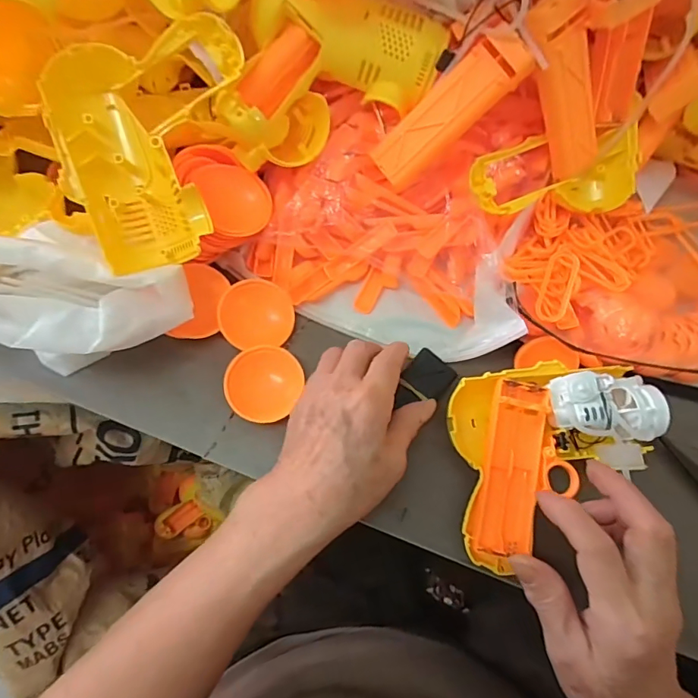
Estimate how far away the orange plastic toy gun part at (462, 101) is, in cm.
29.4
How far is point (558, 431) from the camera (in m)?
0.277
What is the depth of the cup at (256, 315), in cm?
33.7
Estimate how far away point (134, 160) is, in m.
0.276
